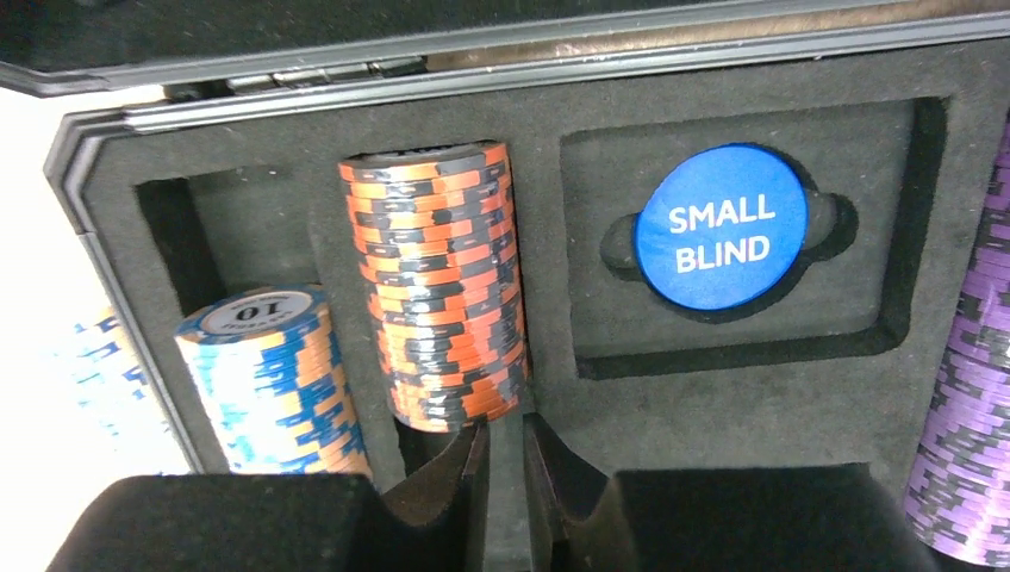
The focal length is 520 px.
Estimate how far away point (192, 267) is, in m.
0.142
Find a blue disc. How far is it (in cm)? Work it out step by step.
Position in the image: (721, 229)
Edges: (659, 292), (787, 164)
Span in the image = sqrt((787 - 659)^2 + (292 - 164)^2) = 181 px
Actual span: about 4.8 cm
Depth = focal length * actual span / span in the image = 520 * 4.8 / 181 = 13.8 cm
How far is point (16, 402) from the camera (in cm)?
20.9
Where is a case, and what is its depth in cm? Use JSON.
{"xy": [611, 86], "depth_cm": 11.5}
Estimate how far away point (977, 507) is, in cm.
14.8
